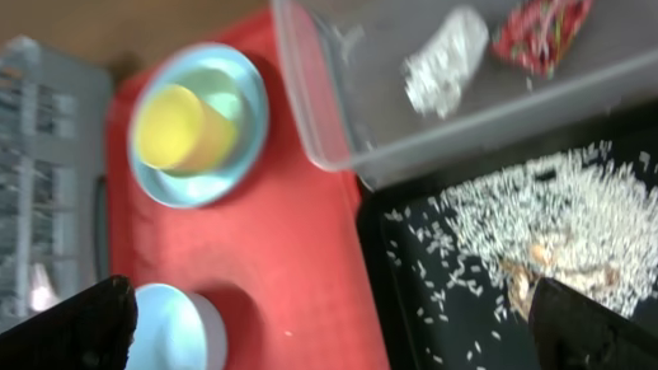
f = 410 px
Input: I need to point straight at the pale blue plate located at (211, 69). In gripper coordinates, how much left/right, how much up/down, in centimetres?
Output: left 14.0, down 4.5
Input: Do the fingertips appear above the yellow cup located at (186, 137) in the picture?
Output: no
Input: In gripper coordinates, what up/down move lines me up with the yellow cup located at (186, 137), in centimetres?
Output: down 7.2
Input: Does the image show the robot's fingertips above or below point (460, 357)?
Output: above
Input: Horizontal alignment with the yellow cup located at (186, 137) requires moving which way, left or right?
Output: left
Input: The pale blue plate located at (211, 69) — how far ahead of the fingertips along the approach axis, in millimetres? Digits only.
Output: 387
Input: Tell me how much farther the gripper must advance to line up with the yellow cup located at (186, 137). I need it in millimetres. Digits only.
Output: 254
